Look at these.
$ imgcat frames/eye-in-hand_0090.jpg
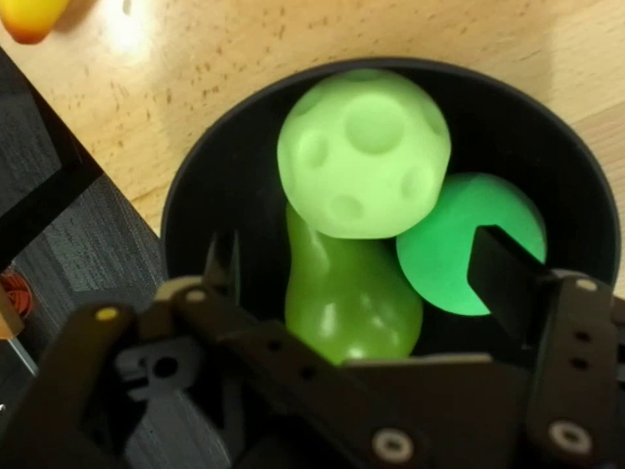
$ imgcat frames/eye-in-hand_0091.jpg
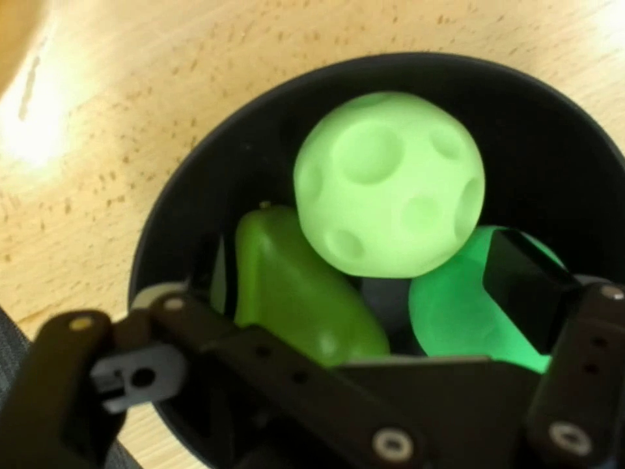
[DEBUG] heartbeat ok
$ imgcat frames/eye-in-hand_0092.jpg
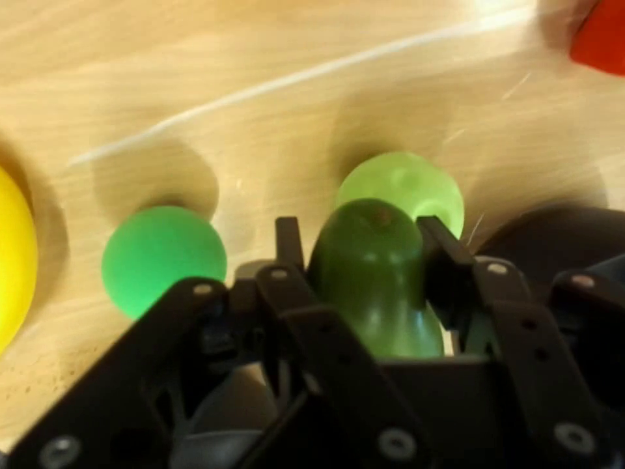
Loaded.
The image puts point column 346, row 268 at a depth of 0.141 metres.
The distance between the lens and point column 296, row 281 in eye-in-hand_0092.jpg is 0.121 metres.
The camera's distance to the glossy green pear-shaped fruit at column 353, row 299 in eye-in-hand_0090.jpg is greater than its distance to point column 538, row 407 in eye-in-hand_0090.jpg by 0.148 metres.
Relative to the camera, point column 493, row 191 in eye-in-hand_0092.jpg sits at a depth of 0.278 metres.
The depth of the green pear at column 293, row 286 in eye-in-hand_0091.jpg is 0.176 metres.
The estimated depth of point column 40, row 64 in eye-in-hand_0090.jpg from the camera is 0.239 metres.
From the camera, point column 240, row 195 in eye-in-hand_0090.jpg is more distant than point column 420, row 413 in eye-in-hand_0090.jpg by 0.153 metres.
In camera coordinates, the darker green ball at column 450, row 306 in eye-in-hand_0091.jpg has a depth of 0.183 metres.
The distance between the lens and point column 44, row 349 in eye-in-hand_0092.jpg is 0.286 metres.
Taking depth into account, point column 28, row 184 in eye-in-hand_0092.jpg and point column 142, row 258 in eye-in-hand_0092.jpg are 0.068 metres apart.
